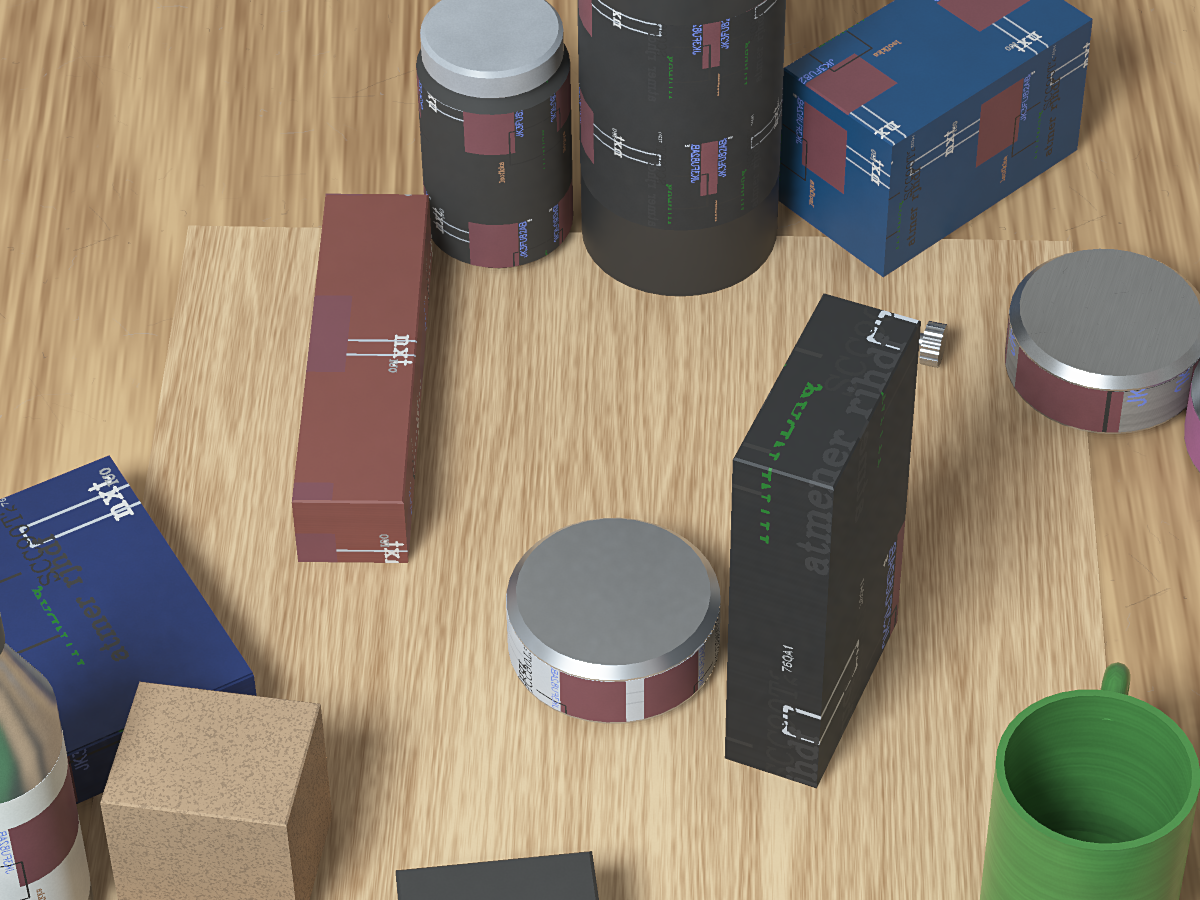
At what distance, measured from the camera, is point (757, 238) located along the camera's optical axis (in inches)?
61.87

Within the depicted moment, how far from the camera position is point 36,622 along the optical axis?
4.623 ft

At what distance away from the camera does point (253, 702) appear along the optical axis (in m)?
1.330

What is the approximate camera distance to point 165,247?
1603 mm

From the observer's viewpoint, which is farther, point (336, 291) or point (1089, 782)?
point (336, 291)

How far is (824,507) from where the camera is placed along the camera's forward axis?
4.168ft

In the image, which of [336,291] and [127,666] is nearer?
[127,666]

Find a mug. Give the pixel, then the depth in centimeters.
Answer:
(1093, 795), 135.1 centimeters

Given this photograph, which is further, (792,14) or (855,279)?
(792,14)

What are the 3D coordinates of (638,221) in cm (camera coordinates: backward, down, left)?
(-154.8, -9.9, -1.7)

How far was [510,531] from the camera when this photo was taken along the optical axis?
1.481m

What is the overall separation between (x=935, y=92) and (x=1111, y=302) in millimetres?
120

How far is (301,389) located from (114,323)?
95 millimetres

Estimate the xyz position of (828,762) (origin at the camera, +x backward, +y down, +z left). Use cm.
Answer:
(-139.4, 12.2, -8.9)

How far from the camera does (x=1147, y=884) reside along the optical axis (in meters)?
1.283

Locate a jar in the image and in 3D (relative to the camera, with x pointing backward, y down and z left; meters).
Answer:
(496, 129), at (-1.521, -0.136, 0.044)

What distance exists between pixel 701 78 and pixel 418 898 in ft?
1.247

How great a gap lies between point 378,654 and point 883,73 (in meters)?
0.346

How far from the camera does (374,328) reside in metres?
1.510
